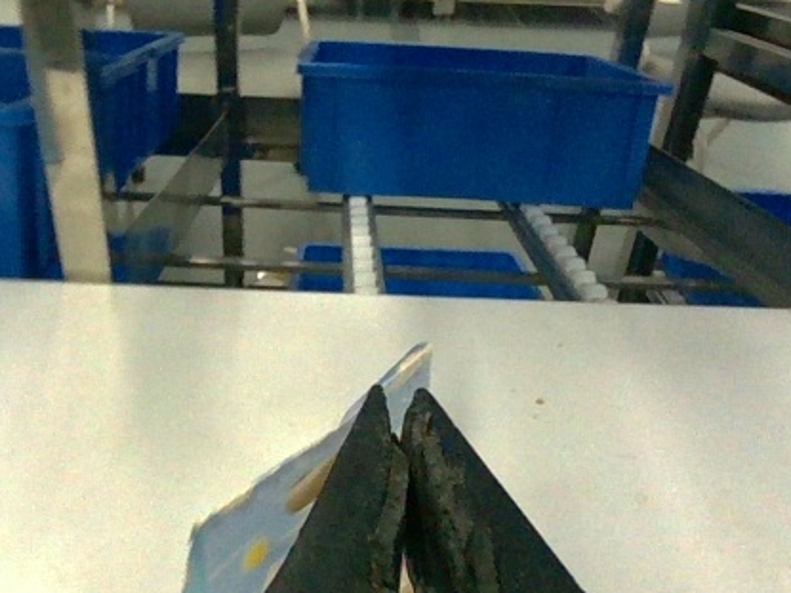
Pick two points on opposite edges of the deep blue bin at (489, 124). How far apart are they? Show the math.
Actual size ≈ 42.8 cm
Endpoints: (303, 115), (649, 133)
Size in pixels = √((649 - 303)² + (133 - 115)²) = 346 px
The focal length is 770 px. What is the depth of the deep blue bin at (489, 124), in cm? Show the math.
Distance from the camera = focal length × actual size / size in pixels = 770 × 42.8 / 346 = 95.2 cm
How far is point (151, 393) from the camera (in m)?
0.512
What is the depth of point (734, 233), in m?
0.876
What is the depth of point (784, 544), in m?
0.427
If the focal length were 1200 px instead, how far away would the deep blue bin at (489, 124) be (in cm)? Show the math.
Distance from the camera = focal length × actual size / size in pixels = 1200 × 42.8 / 346 = 148.4 cm
